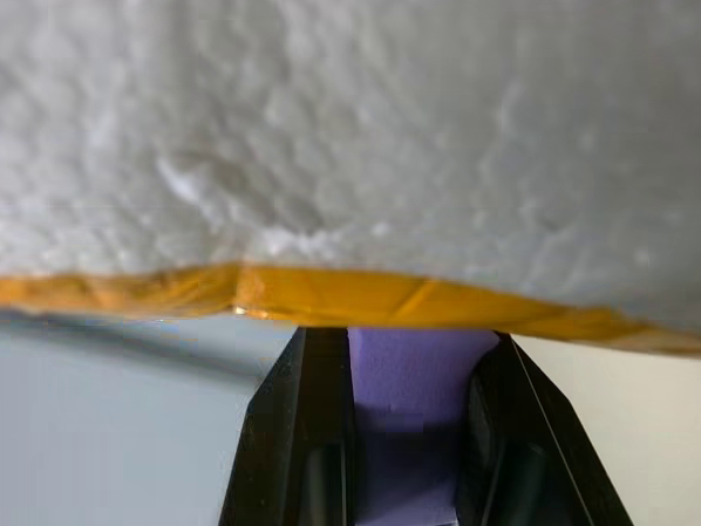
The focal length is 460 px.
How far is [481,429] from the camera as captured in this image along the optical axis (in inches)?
2.65

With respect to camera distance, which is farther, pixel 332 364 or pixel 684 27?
pixel 332 364

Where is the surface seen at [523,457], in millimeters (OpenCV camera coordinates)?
(24, 27, 63)

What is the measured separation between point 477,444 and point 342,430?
0.022m

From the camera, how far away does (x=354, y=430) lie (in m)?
0.069

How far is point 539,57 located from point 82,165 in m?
0.051

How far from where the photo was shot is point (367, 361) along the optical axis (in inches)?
2.64

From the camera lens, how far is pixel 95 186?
0.179 feet

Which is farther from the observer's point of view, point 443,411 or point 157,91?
point 443,411

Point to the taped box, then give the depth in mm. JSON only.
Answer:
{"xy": [349, 123], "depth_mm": 50}

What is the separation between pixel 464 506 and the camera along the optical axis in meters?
0.077

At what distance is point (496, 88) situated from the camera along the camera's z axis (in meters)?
0.047

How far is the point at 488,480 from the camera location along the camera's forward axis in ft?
0.222

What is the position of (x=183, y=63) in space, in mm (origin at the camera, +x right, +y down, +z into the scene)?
(-17, -21, 48)

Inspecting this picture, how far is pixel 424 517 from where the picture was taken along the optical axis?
7.8cm

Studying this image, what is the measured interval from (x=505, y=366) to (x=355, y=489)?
3.0cm

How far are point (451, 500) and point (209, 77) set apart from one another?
0.075 m

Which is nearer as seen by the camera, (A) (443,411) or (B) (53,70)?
(B) (53,70)
